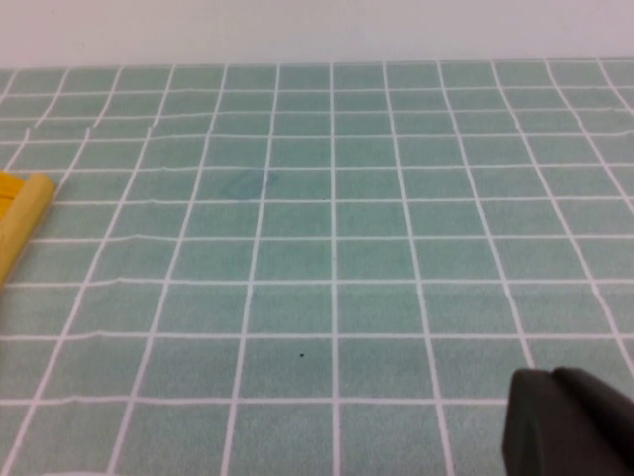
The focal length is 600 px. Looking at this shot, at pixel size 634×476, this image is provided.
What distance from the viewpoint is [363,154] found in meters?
0.446

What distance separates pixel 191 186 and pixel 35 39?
26.7 centimetres

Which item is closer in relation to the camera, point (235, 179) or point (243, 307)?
point (243, 307)

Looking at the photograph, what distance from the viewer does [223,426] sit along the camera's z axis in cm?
27.6

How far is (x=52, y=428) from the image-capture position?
277 mm

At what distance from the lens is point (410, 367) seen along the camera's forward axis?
11.75 inches

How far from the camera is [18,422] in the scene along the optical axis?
28.0cm

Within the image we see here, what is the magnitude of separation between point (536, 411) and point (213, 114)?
0.439m

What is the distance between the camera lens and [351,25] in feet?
1.772

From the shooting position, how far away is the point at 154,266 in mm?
359

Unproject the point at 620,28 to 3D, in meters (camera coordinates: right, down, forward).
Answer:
(0.270, -0.197, 0.534)

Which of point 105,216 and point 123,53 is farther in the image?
point 123,53

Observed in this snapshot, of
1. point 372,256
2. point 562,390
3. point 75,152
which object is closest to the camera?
point 562,390

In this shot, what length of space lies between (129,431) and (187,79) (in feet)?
1.186

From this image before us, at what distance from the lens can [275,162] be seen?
44.1 centimetres

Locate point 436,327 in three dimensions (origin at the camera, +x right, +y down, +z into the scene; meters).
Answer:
(0.064, 0.041, 0.317)

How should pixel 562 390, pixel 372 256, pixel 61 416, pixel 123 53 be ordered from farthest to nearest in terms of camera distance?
pixel 123 53, pixel 372 256, pixel 61 416, pixel 562 390

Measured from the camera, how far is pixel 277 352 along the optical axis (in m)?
0.307

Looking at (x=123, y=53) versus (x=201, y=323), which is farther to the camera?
(x=123, y=53)

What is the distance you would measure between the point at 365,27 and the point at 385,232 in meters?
0.250

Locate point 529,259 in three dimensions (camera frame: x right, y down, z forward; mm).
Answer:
(126, 5, 356)

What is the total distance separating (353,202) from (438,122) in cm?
12.5

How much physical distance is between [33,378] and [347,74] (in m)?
0.370
